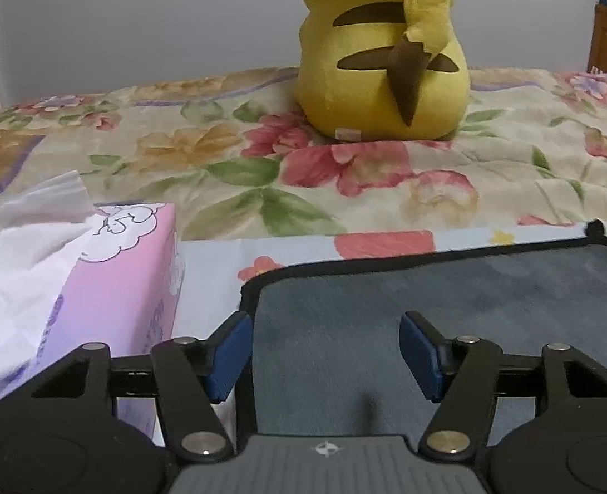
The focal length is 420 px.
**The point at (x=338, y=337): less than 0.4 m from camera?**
Yes

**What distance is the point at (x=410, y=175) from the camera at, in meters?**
The depth is 0.441 m.

